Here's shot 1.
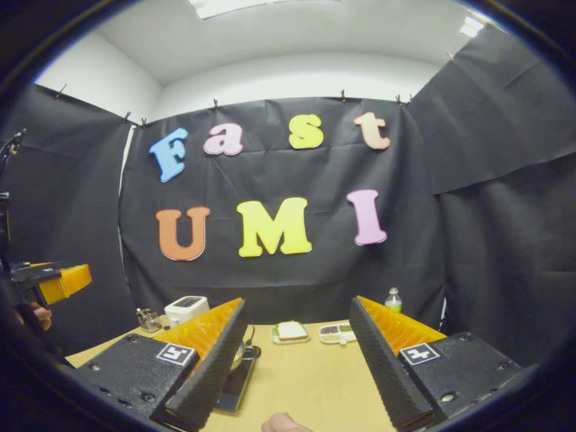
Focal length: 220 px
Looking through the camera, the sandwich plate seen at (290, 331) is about 69 centimetres away.
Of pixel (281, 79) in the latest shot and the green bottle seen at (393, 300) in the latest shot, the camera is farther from pixel (281, 79) in the latest shot.
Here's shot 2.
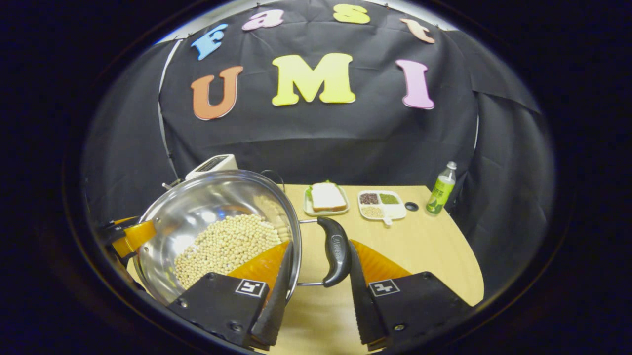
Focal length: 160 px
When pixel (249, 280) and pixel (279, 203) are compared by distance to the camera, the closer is pixel (249, 280).
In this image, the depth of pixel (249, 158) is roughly 73 centimetres.
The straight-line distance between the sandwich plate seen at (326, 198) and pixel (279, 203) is 35 centimetres.
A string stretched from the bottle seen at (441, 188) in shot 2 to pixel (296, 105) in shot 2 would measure 67 centimetres.
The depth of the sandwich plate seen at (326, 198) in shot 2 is 51 centimetres.
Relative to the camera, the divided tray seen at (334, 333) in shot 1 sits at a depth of 67 centimetres.
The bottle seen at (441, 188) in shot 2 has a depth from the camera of 38 centimetres.
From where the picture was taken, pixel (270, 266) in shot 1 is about 100 centimetres away.
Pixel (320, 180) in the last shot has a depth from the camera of 79 centimetres.
